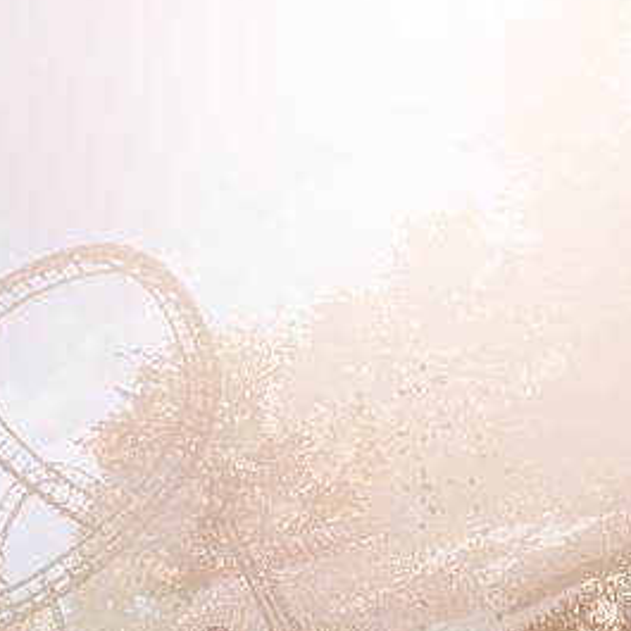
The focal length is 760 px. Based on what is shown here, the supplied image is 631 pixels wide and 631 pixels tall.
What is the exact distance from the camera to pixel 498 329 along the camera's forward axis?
6779 cm

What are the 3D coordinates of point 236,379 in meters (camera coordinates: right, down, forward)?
(-4.64, 3.80, 42.72)

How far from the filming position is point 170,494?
30.2m

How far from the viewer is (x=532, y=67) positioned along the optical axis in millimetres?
71506

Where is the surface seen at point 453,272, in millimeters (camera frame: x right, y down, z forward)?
(11458, -3190, 70514)

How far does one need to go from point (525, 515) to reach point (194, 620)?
35.0 metres

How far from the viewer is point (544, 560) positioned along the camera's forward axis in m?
43.6

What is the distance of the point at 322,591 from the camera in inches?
2587

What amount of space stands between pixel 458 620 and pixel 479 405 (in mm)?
37704

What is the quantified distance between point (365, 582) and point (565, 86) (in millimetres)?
45772

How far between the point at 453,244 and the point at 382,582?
98.6 feet

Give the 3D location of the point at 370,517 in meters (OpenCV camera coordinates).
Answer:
(3.75, 15.09, 55.64)

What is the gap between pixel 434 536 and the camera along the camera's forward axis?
234 feet

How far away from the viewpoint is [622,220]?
203 feet

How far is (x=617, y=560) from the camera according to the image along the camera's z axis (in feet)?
90.5

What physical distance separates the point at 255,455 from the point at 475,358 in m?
33.3

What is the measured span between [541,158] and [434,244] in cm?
1896

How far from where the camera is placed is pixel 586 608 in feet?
67.3
